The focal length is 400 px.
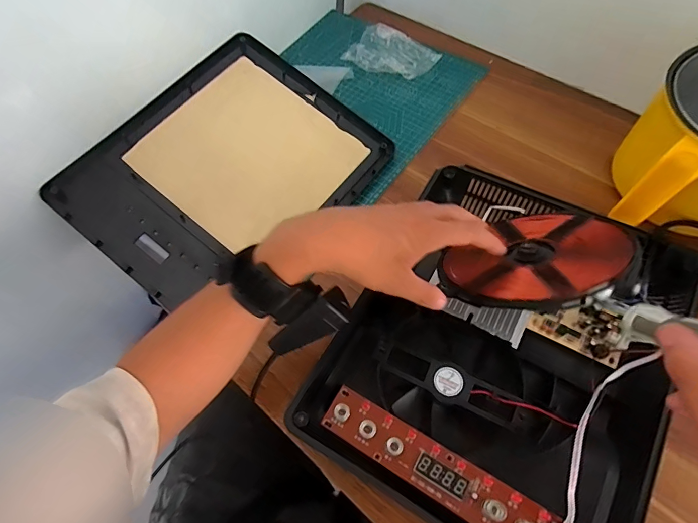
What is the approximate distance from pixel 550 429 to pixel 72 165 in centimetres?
57.7

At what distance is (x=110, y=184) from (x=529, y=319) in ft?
1.62

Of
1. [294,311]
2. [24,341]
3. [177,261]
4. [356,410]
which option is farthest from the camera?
[24,341]

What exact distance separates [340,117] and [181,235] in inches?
10.43

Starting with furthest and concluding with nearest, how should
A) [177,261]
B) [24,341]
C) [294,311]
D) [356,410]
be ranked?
[24,341] > [177,261] > [356,410] > [294,311]

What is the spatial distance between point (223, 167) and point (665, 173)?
18.76 inches

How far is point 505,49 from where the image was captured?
70.3 cm

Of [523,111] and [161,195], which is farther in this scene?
[523,111]

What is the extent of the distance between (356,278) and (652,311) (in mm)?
190

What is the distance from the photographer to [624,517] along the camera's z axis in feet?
1.05

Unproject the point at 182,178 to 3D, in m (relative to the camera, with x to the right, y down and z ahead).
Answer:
(-0.211, -0.105, 0.489)

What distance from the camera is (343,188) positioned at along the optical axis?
1.691 feet

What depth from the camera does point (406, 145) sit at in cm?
55.7

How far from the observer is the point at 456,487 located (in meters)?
0.32

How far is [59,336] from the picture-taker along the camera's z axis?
60.3 centimetres

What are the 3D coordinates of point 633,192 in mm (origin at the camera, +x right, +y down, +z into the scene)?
(289, -70, 431)

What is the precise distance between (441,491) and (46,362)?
2.080 feet

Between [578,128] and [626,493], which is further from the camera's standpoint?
[578,128]

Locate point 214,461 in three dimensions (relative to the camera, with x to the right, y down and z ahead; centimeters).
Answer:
(-17.8, 26.6, 50.8)

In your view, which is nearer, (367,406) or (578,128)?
(367,406)

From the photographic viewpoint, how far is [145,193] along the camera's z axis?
0.47m

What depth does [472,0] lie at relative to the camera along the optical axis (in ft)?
2.21

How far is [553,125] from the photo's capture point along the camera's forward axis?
56.3 cm
